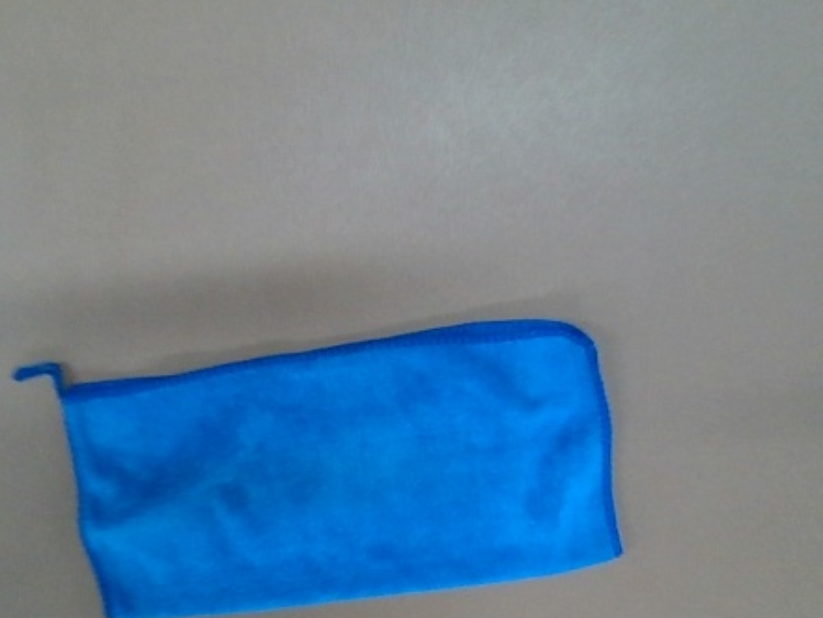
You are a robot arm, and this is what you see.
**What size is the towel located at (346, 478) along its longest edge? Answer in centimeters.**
Roughly 29.7 cm at its longest.

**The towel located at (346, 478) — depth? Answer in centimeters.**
Close to 40.5 cm.

